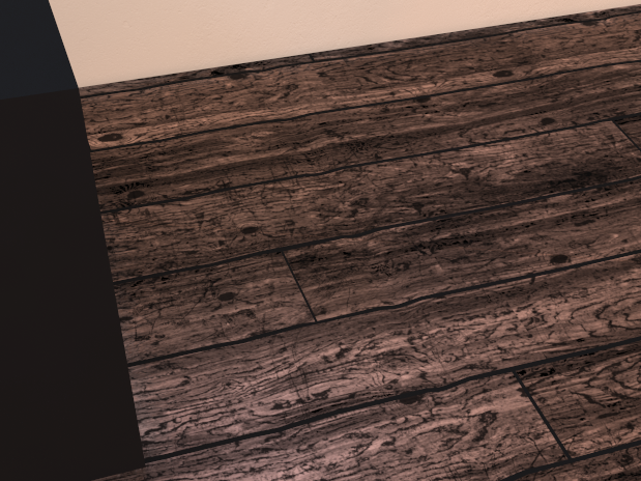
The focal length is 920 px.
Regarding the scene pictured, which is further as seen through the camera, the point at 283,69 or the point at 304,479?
the point at 283,69

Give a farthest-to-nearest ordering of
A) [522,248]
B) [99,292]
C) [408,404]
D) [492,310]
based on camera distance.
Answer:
[522,248], [492,310], [408,404], [99,292]

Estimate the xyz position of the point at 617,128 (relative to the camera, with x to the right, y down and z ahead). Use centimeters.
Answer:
(71, -27, 222)

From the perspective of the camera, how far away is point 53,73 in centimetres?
87

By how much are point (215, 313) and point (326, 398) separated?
28 cm

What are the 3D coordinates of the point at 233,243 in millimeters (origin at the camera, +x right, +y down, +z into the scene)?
(-176, 5, 1855)

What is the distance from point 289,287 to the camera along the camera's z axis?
178cm

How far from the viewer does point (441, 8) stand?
2.41 metres

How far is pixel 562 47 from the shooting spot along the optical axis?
96.8 inches

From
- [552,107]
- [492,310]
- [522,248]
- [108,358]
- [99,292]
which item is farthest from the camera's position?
[552,107]

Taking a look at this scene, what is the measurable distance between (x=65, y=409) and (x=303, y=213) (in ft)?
2.60

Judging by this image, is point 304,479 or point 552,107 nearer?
point 304,479

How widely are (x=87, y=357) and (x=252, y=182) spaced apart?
0.86 m

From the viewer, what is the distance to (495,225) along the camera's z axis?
194 centimetres

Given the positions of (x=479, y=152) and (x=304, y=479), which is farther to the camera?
(x=479, y=152)

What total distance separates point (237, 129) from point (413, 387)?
2.61ft

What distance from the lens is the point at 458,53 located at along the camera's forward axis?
7.90 ft

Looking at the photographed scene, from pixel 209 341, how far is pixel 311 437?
271mm

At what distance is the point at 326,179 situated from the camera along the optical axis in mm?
2014

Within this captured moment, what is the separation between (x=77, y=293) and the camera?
3.54ft

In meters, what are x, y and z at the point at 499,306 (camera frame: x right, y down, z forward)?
(0.35, 0.13, 1.78)

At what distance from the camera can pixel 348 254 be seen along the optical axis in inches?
73.0

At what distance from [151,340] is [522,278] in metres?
0.74
